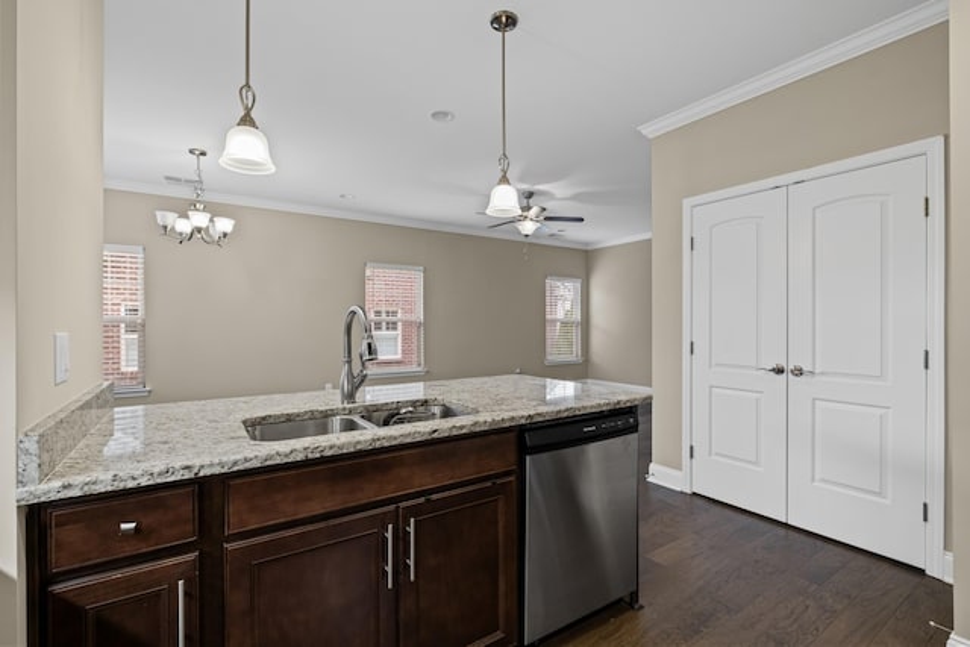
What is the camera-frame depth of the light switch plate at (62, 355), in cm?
127.2
